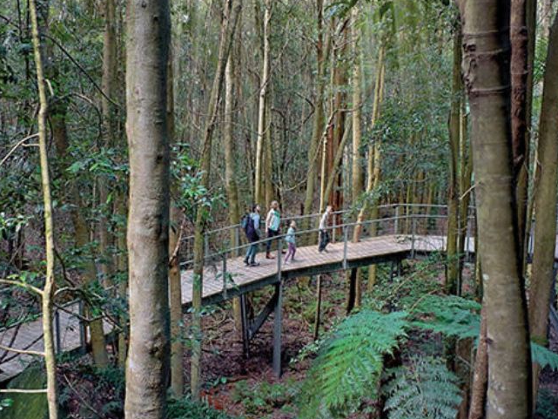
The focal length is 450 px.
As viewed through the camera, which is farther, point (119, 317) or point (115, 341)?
point (115, 341)

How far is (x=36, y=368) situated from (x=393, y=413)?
317 centimetres

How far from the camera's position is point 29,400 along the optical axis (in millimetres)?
3616

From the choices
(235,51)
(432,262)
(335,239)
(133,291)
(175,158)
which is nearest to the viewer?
(133,291)

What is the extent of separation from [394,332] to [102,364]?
4.19 m

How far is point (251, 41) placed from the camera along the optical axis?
15.4m

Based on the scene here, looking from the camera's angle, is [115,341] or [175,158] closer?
[175,158]

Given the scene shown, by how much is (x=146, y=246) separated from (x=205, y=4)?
615 inches

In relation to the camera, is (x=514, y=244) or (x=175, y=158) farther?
(x=175, y=158)

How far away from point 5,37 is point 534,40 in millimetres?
4126

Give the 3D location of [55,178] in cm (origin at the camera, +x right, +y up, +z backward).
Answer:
(-161, 22, -315)

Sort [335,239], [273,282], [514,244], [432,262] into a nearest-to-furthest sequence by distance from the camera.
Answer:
1. [514,244]
2. [432,262]
3. [273,282]
4. [335,239]

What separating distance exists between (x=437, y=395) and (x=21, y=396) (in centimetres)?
345

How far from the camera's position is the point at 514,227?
127 cm

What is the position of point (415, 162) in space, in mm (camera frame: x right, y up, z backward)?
(3156, 1088, -10480)

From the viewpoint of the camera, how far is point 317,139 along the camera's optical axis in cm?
1364

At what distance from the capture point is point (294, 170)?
66.2 ft

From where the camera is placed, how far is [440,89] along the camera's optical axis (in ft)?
28.1

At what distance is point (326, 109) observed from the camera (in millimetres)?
14448

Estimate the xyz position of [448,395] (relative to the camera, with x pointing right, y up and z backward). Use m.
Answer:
(0.87, -0.96, -2.33)

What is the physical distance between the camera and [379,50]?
39.2 feet

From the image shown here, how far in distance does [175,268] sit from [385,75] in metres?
9.97

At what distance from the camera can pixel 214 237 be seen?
45.8 feet
